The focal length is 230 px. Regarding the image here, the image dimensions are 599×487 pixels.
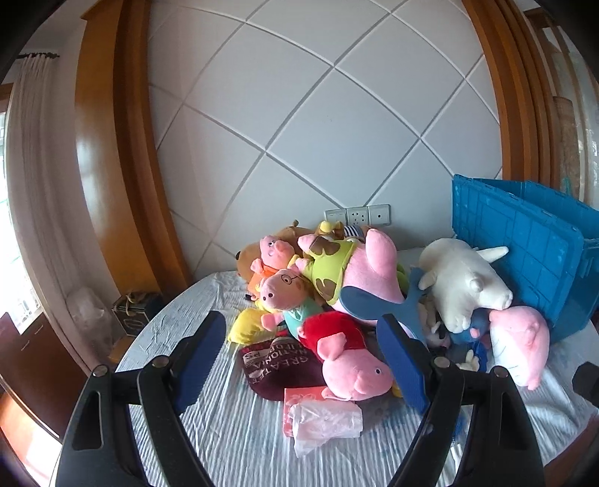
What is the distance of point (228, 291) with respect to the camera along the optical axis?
765 mm

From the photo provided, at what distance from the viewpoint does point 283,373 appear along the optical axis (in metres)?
0.399

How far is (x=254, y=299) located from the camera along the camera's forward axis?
0.690m

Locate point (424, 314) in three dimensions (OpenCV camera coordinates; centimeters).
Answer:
(24.7, 11.9, 39.7)

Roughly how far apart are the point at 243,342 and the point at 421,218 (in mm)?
798

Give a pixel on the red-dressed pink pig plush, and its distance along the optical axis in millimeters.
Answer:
(344, 356), 322 millimeters

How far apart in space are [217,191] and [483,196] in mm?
890

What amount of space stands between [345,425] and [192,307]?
610 millimetres

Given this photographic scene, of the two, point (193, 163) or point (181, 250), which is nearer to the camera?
point (193, 163)

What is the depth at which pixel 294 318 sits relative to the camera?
0.447 meters

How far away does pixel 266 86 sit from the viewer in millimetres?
661

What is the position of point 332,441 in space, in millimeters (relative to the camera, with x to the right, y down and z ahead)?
(54, 304, 282)

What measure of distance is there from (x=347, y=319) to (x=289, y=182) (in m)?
0.582

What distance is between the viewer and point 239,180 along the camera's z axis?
0.809 meters

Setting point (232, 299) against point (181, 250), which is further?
point (181, 250)

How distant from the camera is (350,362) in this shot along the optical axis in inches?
12.26

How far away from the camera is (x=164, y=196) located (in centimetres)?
78.3
